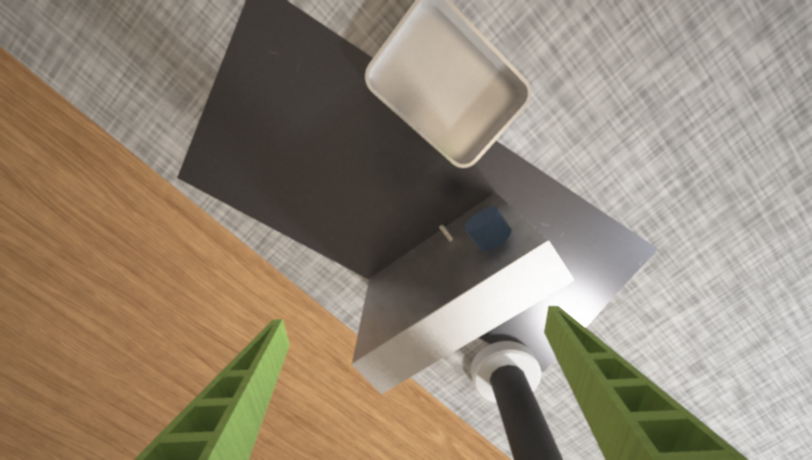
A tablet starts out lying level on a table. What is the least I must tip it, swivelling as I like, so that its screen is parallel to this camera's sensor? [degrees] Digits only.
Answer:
20
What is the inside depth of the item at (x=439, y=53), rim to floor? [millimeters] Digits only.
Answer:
30
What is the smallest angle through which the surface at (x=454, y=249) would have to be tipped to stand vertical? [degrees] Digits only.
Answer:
0
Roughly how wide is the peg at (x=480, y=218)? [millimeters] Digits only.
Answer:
33
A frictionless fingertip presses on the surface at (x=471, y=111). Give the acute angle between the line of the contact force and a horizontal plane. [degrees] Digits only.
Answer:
90
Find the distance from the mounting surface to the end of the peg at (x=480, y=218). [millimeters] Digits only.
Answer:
22
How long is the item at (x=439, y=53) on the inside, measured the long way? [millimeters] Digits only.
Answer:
129
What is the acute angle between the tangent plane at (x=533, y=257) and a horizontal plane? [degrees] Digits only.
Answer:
1
